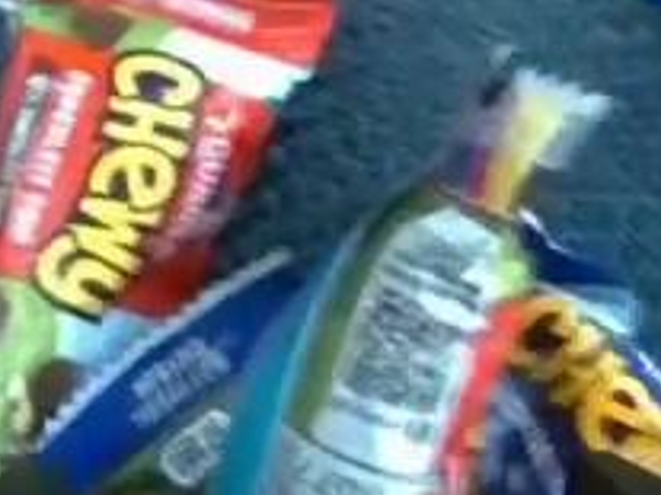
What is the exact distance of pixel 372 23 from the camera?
143 mm

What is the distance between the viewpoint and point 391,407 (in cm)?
9.8

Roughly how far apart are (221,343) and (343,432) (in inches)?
1.33

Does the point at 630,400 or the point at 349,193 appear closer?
the point at 630,400

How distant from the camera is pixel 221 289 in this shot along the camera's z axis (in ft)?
0.43

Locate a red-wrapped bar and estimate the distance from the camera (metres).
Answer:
(110, 170), 0.125 metres

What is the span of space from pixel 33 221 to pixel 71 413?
0.02m

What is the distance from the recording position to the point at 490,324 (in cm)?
9.8

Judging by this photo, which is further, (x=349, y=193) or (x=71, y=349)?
(x=349, y=193)

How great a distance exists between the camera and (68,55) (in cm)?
12.7

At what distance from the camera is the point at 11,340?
0.12 metres

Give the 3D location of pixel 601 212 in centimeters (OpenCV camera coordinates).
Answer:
(3.5, -0.4, 14.0)

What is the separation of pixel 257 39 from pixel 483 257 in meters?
0.05

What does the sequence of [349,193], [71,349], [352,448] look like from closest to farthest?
[352,448], [71,349], [349,193]

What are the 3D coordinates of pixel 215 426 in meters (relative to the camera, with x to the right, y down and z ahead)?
(-0.014, 0.022, 0.125)

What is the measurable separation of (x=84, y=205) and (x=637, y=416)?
0.07 m

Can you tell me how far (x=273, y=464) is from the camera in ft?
0.33

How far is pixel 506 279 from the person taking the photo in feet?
0.32

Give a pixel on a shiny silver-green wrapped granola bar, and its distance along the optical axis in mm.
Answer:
(391, 458), 98 mm
